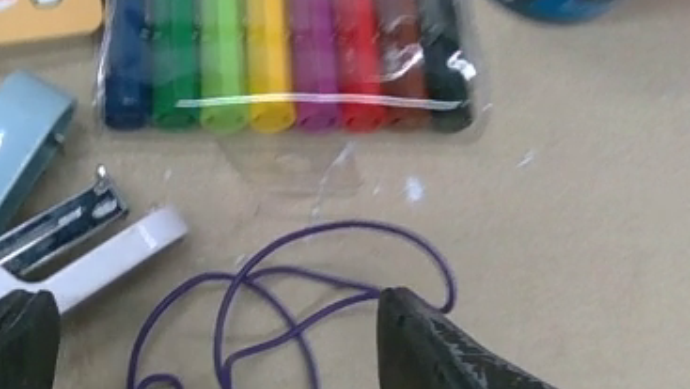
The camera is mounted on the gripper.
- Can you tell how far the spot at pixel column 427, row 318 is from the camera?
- Roughly 12.5 centimetres.
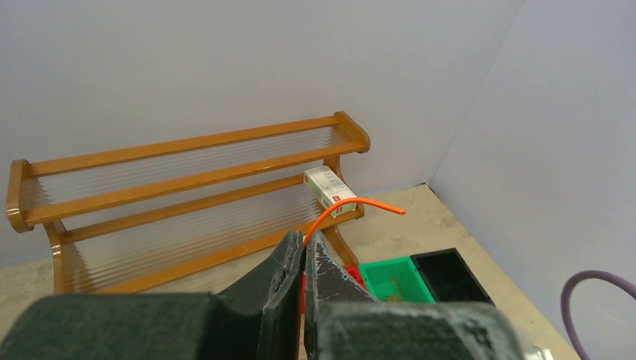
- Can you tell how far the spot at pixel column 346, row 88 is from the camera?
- Roughly 64.6 centimetres.
